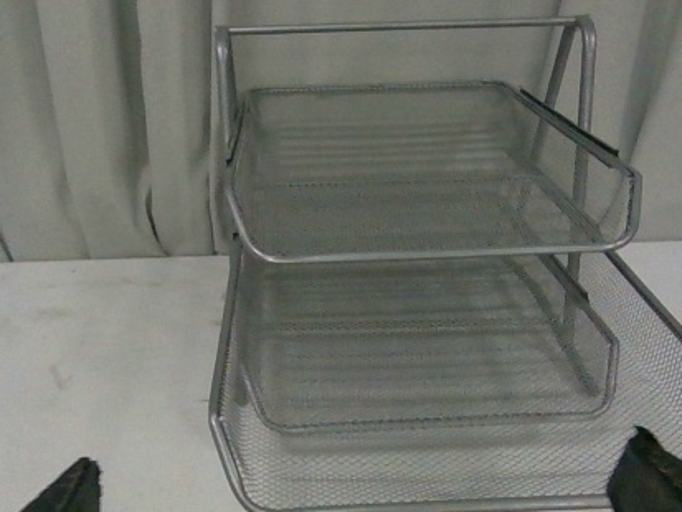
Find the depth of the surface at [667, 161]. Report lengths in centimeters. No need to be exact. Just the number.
75
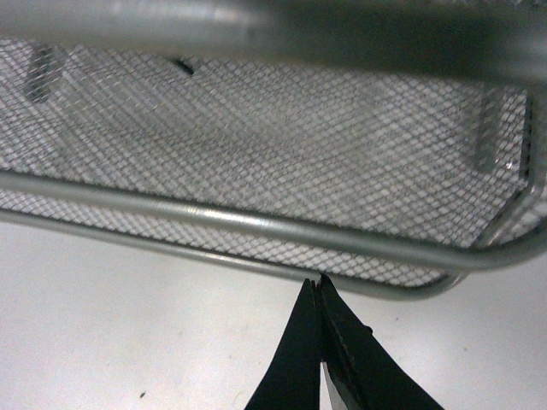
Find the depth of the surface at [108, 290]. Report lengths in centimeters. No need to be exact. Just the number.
20
